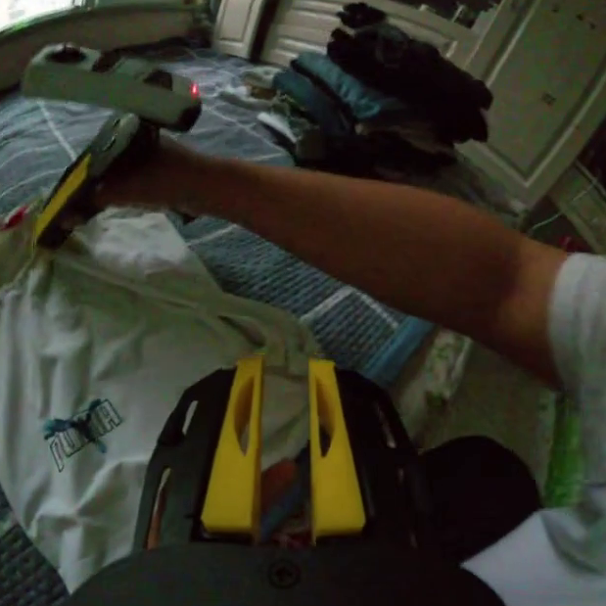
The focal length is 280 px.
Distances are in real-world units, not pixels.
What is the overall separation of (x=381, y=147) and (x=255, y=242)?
1.142 feet

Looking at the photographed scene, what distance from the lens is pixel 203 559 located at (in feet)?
0.121

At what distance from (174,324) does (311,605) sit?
0.251m

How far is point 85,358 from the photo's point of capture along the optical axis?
0.193 m

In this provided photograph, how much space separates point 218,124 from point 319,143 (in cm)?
31.7

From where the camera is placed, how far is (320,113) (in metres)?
0.500

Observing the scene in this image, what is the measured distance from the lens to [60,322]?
0.211 meters

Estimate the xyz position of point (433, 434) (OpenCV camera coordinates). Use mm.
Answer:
(177, 165, 316)

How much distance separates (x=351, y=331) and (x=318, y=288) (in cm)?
7.4

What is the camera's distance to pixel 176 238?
33.8cm

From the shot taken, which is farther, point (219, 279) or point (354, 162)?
point (354, 162)

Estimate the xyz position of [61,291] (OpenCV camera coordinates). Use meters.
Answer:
(-0.265, -0.028, 0.236)

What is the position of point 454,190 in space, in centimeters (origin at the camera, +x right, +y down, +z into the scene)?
(37.4, -29.5, 61.9)

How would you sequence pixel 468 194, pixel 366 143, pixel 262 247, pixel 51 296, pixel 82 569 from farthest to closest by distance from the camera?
pixel 468 194 → pixel 366 143 → pixel 262 247 → pixel 51 296 → pixel 82 569

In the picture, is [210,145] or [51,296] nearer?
[51,296]

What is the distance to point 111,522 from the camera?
0.407 feet

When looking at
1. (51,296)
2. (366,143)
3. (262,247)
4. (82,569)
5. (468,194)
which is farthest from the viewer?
(468,194)

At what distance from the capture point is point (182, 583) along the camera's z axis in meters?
0.031

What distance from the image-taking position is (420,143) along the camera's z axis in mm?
527

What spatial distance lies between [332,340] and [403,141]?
0.459m

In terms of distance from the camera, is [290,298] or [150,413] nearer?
[150,413]

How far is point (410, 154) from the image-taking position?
557 mm

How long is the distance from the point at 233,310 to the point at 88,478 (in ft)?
0.659
